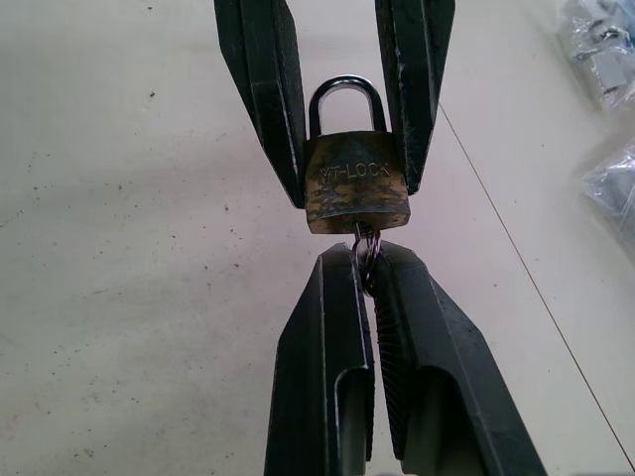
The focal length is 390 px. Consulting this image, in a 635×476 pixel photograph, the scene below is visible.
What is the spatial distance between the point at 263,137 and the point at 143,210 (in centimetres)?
10.6

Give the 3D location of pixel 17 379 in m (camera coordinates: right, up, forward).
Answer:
(-0.101, -0.048, 0.132)

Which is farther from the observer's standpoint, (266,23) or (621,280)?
(621,280)

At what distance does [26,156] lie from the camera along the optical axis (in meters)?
0.16

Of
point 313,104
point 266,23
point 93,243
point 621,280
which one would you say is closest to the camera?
point 266,23

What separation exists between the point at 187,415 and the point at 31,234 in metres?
0.09

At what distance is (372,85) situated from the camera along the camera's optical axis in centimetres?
11.3

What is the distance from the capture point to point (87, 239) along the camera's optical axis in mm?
160

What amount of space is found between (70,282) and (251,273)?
0.239ft

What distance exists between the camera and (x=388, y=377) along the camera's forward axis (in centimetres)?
6.9

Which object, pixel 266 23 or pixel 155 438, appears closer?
pixel 266 23

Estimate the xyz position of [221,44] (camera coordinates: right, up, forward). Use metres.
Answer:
(-0.020, 0.043, 0.084)

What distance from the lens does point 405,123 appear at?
87 mm

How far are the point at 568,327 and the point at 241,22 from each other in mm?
264

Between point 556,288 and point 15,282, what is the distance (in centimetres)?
29.2

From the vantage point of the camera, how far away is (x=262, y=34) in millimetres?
81

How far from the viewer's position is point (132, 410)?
14.1 cm

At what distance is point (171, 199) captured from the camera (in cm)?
18.1

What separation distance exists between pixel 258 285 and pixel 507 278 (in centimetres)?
15.8

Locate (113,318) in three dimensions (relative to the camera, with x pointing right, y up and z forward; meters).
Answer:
(-0.078, -0.031, 0.151)

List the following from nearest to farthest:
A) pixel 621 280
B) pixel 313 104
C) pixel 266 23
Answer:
pixel 266 23 → pixel 313 104 → pixel 621 280

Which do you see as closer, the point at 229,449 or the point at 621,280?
the point at 229,449

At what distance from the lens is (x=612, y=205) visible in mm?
279
